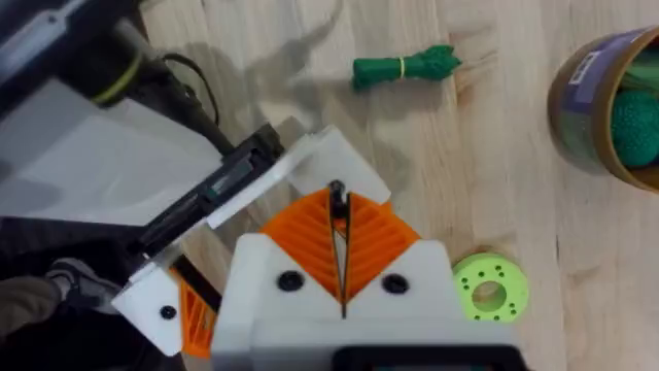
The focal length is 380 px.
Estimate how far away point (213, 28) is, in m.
0.364
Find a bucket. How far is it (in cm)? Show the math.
Pixel: (587, 81)
Opposite edges: (603, 37), (603, 171)
Size in the image = 171 − 37 = 134 px
True size ≈ 12.2 cm
Distance = focal length × true size ÷ size in the image = 380 × 12.2 ÷ 134 = 34.6 cm
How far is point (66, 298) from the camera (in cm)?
124.3
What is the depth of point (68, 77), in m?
0.089
